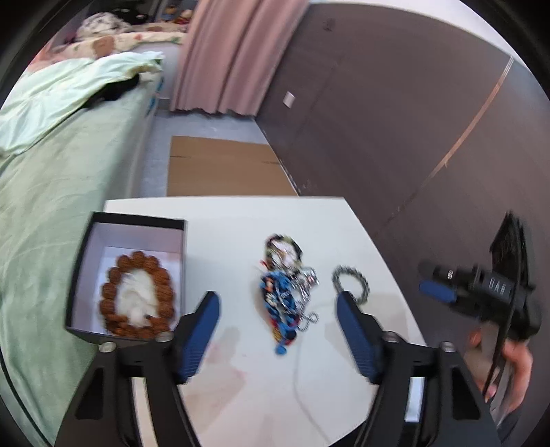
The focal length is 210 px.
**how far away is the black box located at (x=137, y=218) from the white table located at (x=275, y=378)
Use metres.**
I'd say 0.214 metres.

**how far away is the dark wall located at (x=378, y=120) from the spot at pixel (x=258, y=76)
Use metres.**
I'd say 1.056 metres.

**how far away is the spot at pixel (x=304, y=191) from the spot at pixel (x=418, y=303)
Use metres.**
I'd say 0.798 metres.

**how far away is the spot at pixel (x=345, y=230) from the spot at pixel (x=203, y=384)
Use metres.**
I'd say 0.332 metres.

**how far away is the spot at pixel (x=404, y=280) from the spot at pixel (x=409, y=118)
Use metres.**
I'd say 0.586 metres.

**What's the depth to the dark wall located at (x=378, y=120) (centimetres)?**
It's 67.6 centimetres away.

